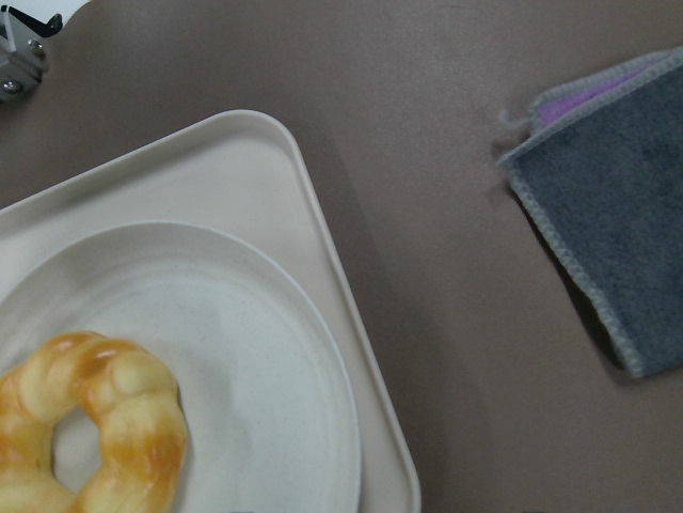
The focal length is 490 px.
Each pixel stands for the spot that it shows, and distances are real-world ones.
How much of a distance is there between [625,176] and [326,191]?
134 millimetres

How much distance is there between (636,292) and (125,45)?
29.1 cm

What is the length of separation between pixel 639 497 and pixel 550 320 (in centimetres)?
7.7

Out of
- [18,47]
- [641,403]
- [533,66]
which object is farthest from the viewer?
[18,47]

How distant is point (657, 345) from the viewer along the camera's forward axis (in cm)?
19.2

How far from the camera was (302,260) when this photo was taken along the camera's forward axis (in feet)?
0.784

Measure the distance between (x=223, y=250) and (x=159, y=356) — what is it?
5.9 centimetres

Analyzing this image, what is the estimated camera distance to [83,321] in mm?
236

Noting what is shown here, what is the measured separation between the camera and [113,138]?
0.897 ft

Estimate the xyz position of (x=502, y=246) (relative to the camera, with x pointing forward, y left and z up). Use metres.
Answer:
(0.224, -0.072, 0.004)

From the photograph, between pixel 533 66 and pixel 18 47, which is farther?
pixel 18 47

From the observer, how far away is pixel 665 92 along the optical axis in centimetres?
21.0

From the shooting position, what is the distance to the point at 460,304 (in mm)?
223

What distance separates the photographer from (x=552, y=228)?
0.214 meters

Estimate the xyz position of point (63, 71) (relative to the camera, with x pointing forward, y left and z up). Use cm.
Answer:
(28.8, 16.4, 10.8)

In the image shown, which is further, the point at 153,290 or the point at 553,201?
the point at 153,290

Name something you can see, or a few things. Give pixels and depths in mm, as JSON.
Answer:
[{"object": "plate", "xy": [247, 354], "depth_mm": 224}, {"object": "donut", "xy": [129, 418], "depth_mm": 196}]

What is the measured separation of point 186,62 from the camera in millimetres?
273
